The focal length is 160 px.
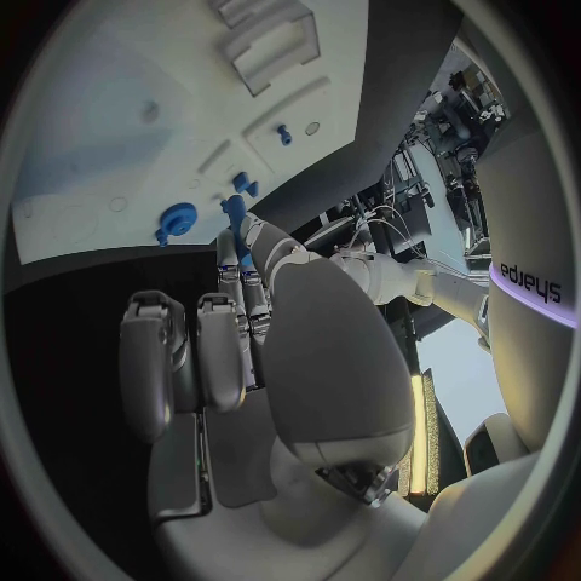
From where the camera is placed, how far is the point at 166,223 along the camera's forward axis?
7.86 inches

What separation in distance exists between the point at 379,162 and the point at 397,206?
1.126 meters

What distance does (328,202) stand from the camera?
0.577 meters

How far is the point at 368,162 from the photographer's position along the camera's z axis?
0.375m

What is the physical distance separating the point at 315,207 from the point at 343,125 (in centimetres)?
36.6

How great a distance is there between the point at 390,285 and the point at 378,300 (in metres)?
0.049

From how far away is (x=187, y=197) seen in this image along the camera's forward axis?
19.9 cm

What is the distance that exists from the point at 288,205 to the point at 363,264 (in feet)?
0.786

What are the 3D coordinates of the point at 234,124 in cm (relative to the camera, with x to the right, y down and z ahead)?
(-5.5, -14.3, 13.6)

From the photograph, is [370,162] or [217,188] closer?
[217,188]

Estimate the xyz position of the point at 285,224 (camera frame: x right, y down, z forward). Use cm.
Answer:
(-0.3, -19.4, 58.6)

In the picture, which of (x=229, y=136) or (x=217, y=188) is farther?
(x=217, y=188)

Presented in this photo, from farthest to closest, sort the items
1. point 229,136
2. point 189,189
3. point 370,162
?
point 370,162 → point 189,189 → point 229,136

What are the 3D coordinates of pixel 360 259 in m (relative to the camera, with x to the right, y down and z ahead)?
(0.169, -0.056, 0.347)

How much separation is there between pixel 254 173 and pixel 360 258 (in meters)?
0.265

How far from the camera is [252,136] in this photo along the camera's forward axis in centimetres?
15.9

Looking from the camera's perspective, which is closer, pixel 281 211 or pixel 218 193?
pixel 218 193

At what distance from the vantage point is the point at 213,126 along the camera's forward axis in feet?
0.414

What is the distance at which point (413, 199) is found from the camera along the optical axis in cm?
112.6

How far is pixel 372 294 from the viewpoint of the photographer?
1.164 feet

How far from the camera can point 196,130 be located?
0.390 ft

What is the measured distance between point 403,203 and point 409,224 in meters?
0.161

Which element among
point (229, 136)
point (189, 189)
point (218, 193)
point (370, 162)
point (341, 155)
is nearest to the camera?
point (229, 136)
